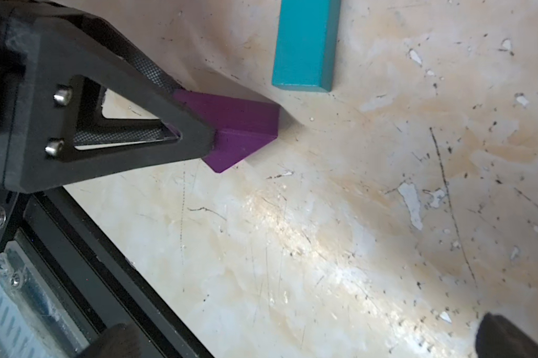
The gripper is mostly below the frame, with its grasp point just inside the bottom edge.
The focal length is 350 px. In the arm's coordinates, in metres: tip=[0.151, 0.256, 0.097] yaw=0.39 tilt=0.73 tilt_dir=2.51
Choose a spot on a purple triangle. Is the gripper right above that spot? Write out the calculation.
Purple triangle: at (238, 121)
Going straight down, the gripper lands at: (383, 272)
Offset right in the image ≈ -0.068 m
Offset up in the image ≈ 0.071 m
Image right, in the arm's axes = (cos(yaw), sin(yaw)) = (cos(0.39), sin(0.39)) = (0.925, 0.380)
Image up, in the arm's axes = (-sin(yaw), cos(yaw)) = (-0.380, 0.925)
Move = offset right · image right + offset up · image up = -0.068 · (0.925, 0.380) + 0.071 · (-0.380, 0.925) = (-0.090, 0.040) m
Target = tip + move = (0.151, 0.256) + (-0.090, 0.040) = (0.061, 0.296) m
Length of the move = √((-0.090)² + 0.040²) = 0.098 m
Lined up (within 0.02 m)? 0.098 ≥ 0.02, so no
